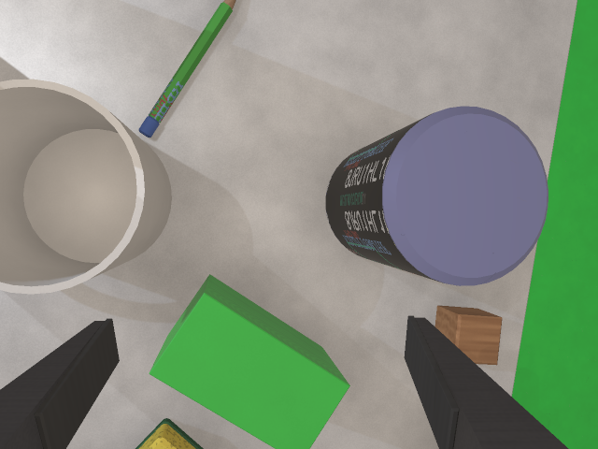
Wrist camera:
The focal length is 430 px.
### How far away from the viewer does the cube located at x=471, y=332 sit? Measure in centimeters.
26.3

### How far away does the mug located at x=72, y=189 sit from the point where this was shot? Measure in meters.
0.248

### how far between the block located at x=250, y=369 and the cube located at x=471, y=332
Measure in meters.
0.140

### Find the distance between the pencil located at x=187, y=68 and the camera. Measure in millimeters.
254

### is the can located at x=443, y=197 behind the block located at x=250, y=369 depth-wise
No

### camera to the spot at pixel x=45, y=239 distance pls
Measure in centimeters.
24.7

